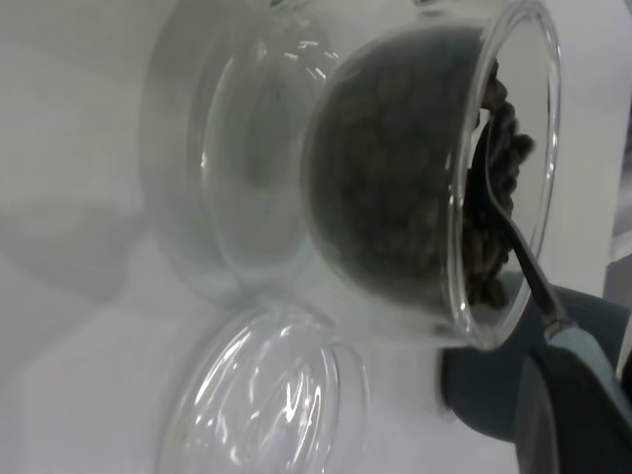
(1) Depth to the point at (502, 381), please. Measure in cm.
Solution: 36.2 centimeters
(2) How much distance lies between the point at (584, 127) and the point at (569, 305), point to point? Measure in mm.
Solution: 373 millimeters
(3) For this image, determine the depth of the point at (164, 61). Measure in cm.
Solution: 18.0 centimeters
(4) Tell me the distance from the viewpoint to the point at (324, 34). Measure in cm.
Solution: 24.2 centimeters
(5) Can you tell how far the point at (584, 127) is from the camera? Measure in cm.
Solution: 68.3 centimeters
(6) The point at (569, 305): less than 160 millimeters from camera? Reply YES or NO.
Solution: NO
